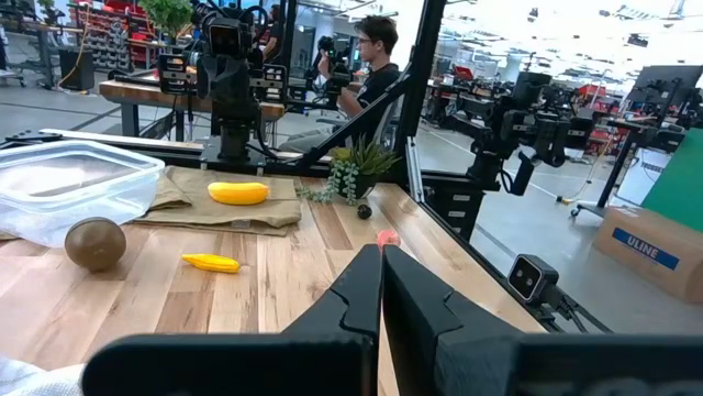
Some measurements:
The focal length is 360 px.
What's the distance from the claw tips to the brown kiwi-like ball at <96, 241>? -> I'd put it at 37 centimeters.
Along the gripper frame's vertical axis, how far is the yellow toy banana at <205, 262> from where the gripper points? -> Go 15 centimeters down.
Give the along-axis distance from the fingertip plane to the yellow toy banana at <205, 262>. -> It's 25 centimeters.
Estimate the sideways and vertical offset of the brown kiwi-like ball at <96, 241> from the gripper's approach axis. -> Shift 27 centimeters left and 11 centimeters down.
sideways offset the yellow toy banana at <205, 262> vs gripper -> Approximately 18 centimeters left.
